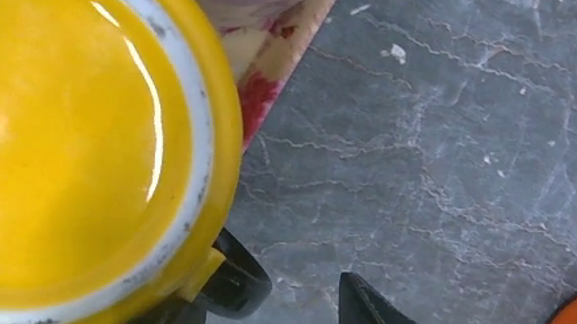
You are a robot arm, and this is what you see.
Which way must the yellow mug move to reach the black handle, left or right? Right
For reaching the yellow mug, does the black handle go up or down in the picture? Up
